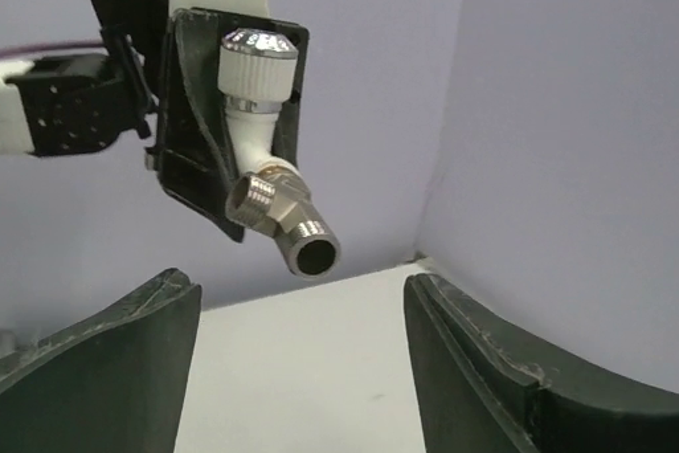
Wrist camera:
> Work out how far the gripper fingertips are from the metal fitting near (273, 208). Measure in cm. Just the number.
6.7
